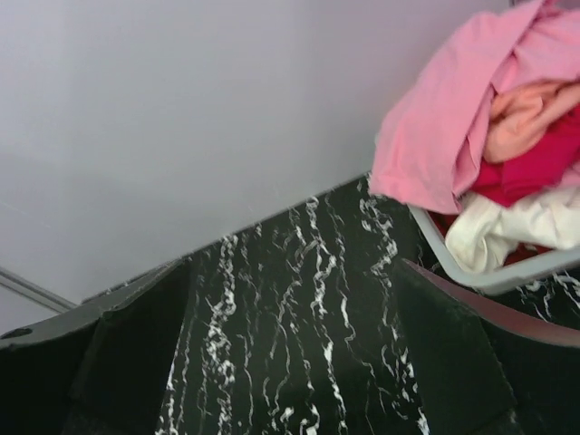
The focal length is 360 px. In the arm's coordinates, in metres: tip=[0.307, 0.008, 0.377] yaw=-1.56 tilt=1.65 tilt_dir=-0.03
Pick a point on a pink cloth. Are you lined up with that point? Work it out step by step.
Pink cloth: at (431, 138)
Where the gripper would land if lowered vertically: below the image
Gap right in the image ≈ 0.093 m
Gap up in the image ≈ 0.275 m
Image right, in the arm's axes = (cos(yaw), sin(yaw)) = (cos(-1.56), sin(-1.56)) = (0.011, -1.000)
Image up, in the arm's axes = (-sin(yaw), cos(yaw)) = (1.000, 0.011)
Move = gap right × image right + gap up × image up = 0.093 × (0.011, -1.000) + 0.275 × (1.000, 0.011) = (0.276, -0.090) m
Goal = tip + move = (0.307, 0.008) + (0.276, -0.090) = (0.583, -0.082) m
Distance to move = √(0.276² + (-0.090)²) = 0.290 m
Lined up (within 0.02 m)? 0.290 ≥ 0.02, so no
